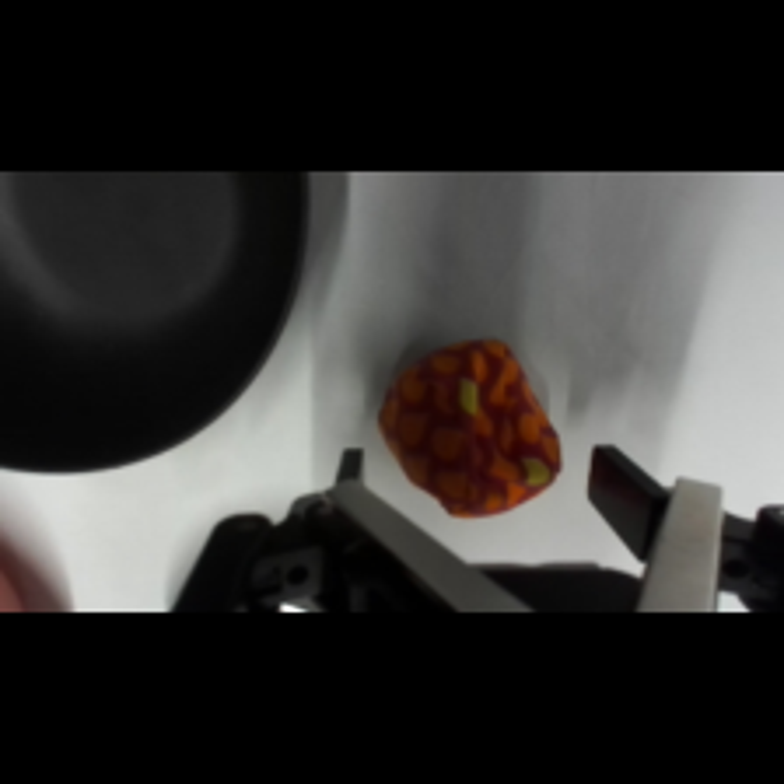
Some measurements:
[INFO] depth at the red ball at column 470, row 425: 14cm.
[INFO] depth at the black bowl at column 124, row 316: 17cm.
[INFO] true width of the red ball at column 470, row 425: 5cm.
